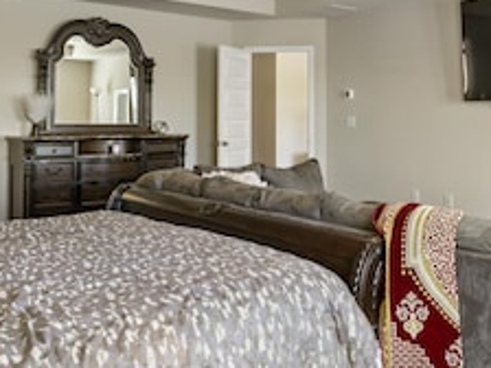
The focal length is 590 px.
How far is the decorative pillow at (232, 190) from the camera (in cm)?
261.9
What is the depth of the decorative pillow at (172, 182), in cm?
298.8
